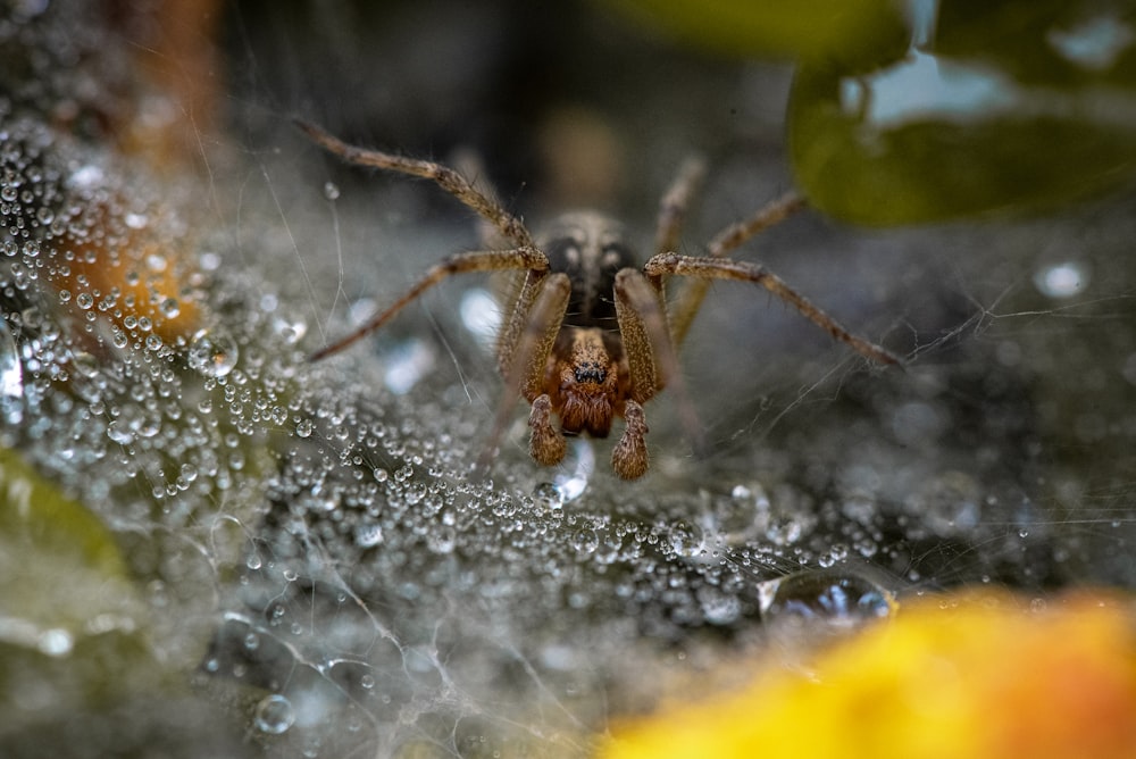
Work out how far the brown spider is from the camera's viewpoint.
2 inches
